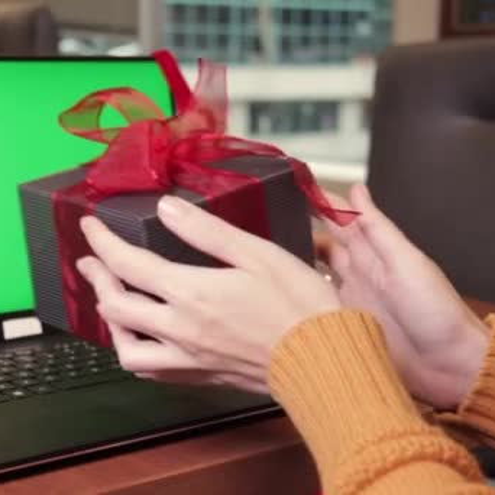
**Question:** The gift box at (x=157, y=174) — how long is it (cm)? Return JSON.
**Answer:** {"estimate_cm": 16.0}

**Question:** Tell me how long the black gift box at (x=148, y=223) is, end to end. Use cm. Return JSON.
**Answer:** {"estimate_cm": 16.9}

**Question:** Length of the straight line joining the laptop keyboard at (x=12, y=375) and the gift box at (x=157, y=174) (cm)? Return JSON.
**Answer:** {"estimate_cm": 19.4}

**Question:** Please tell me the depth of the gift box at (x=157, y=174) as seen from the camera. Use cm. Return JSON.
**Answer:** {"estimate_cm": 99.1}

